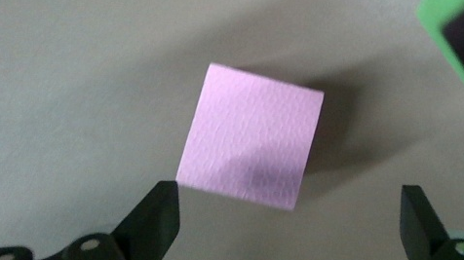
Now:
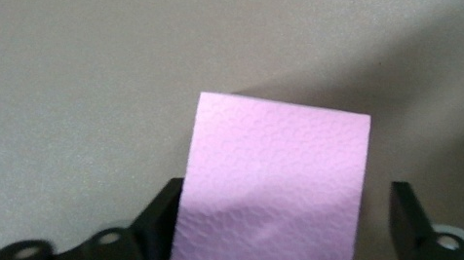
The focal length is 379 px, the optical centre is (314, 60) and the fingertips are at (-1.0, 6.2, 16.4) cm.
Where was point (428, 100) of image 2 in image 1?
[378, 91]
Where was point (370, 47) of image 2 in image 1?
[338, 45]
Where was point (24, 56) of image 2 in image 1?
[72, 25]
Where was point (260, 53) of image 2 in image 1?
[254, 39]
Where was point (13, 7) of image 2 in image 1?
out of view
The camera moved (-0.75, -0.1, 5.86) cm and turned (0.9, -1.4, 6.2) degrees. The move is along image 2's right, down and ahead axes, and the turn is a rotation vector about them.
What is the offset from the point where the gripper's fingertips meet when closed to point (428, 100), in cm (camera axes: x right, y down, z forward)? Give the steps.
In image 1: (378, 91)
Lens distortion: small
Corrected for the turn = (378, 91) rotated by (-0.9, 1.4, -6.2) degrees = (391, 90)
Shift in x = 391 - 428 = -37 px
Pixels from centre = 391 - 314 = 77 px
Depth = (focal length * move right - pixels from centre * move ahead) / shift = (379 * (-0.75) - 77 * 5.86) / (-37) = (-284.25 - 451.22) / (-37) = -735.47 / (-37) = 19.9 cm
Right of the camera = (x - centre x) * depth / focal length = (428 - 314) * 19.9 / 379 = 6.0 cm
Down from the camera = (y - centre y) * depth / focal length = (100 - 60) * 19.9 / 379 = 2.1 cm
Offset = (right, down, depth) - fingertips = (6.0, 2.1, 19.9) - (-1.0, 6.2, 16.4) = (7.0, -4.1, 3.5) cm
Between the fingers? no
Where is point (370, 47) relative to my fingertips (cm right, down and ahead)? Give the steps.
In image 1: (338, 45)
Lens distortion: small
Corrected for the turn = (338, 45) rotated by (-0.9, 1.4, -6.2) degrees = (346, 48)
Shift in x = 346 - 370 = -24 px
Pixels from centre = 346 - 314 = 32 px
Depth = (focal length * move right - pixels from centre * move ahead) / shift = (379 * (-0.75) - 32 * 5.86) / (-24) = (-284.25 - 187.52) / (-24) = -471.77 / (-24) = 19.7 cm
Right of the camera = (x - centre x) * depth / focal length = (370 - 314) * 19.7 / 379 = 2.9 cm
Down from the camera = (y - centre y) * depth / focal length = (47 - 60) * 19.7 / 379 = -0.7 cm
Offset = (right, down, depth) - fingertips = (2.9, -0.7, 19.7) - (-1.0, 6.2, 16.4) = (3.9, -6.9, 3.3) cm
Between the fingers? no
